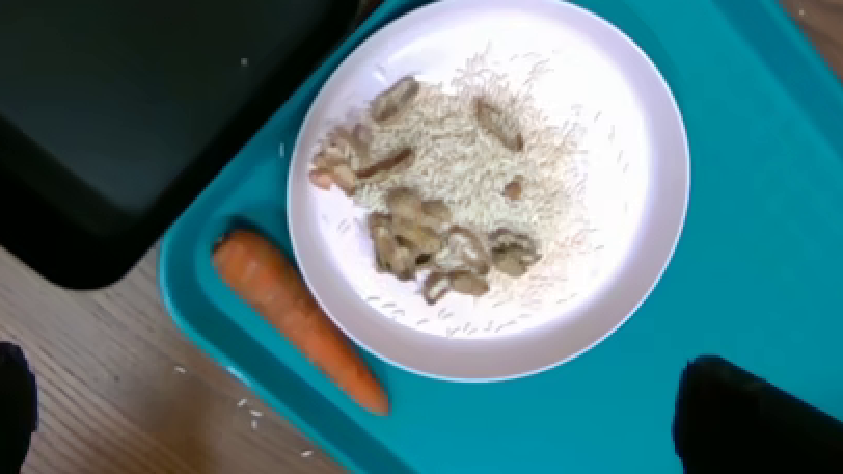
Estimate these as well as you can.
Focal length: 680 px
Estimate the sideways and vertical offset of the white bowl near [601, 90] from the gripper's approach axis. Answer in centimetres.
right 11.4, then down 4.5

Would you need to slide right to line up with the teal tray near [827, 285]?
Yes

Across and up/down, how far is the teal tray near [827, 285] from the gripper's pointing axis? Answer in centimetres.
right 24.9, then down 15.1

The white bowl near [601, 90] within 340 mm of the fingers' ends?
Yes

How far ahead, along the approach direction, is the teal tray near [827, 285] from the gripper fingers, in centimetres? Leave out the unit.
21.4

